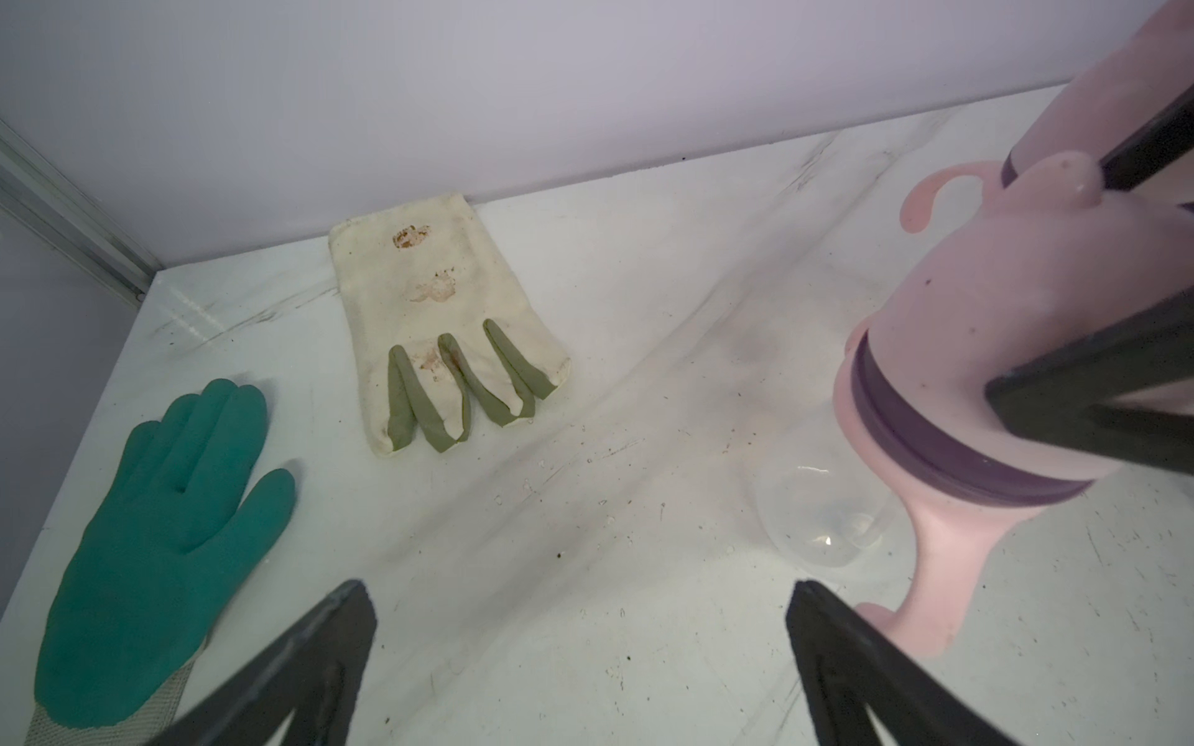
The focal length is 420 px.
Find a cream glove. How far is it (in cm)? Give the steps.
Position in the image: (449, 332)
Edges: (353, 343), (528, 304)
Apparent size = sqrt((528 - 353)^2 + (343 - 304)^2) = 179 px
Physical size: about 13.9 cm
Distance = focal length * physical size / apparent size = 420 * 13.9 / 179 = 32.6 cm
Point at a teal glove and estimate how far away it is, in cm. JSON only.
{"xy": [171, 547], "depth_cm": 24.0}
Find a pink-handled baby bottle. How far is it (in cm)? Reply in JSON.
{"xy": [1067, 255], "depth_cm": 9.5}
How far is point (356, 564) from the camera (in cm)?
24.8
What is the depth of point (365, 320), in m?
0.337
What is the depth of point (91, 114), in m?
0.327
